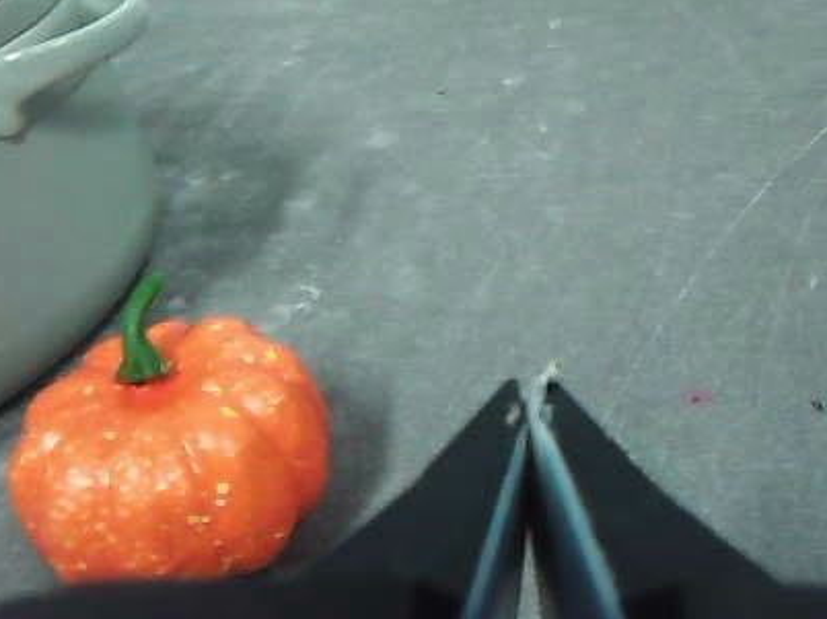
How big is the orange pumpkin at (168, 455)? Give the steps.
True size: about 7.7 cm
Edges: (77, 371), (274, 554)
Size in pixels = sqrt((274 - 77)^2 + (554 - 371)^2) = 269 px
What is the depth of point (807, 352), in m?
0.309
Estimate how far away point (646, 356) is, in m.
0.317
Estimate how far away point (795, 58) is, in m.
0.499
